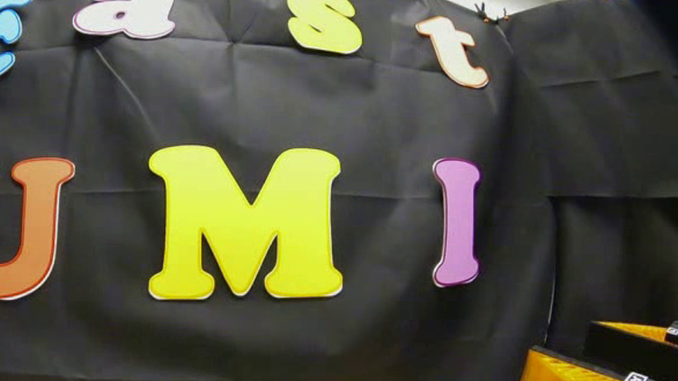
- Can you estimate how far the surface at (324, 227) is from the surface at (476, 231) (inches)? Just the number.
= 14.5
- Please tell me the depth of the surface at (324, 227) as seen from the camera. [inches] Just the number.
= 25.2
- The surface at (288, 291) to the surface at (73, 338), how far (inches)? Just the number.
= 14.6
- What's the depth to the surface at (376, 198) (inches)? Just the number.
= 27.8
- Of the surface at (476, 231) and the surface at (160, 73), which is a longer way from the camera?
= surface at (476, 231)
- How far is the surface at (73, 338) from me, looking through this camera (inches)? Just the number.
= 16.5
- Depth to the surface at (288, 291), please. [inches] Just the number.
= 23.1
